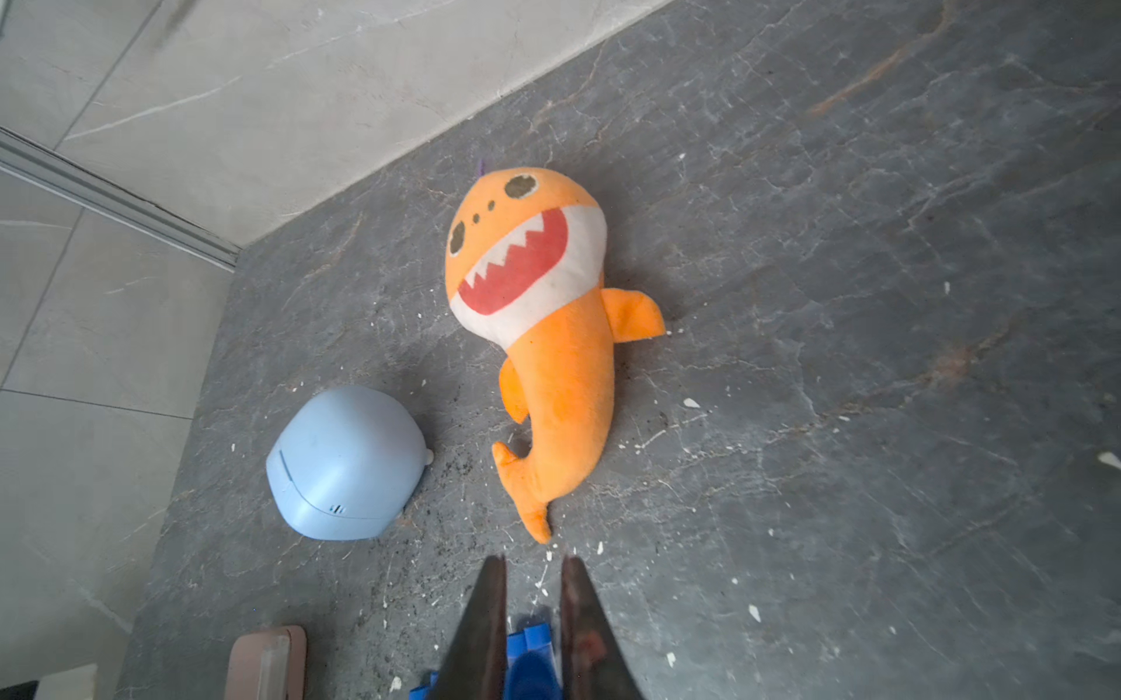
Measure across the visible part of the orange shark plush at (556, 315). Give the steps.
True span ≈ 17.9 cm
Edges: (515, 169), (598, 458)
Apparent span = sqrt((598 - 515)^2 + (458 - 169)^2) = 301 px
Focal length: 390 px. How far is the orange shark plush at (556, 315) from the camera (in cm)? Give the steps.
Distance = focal length * true span / apparent span = 390 * 17.9 / 301 = 23.2 cm
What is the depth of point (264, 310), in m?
0.578
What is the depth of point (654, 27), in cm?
34.8
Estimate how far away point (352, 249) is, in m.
0.500
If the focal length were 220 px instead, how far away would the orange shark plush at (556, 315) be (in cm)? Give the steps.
Distance = focal length * true span / apparent span = 220 * 17.9 / 301 = 13.1 cm
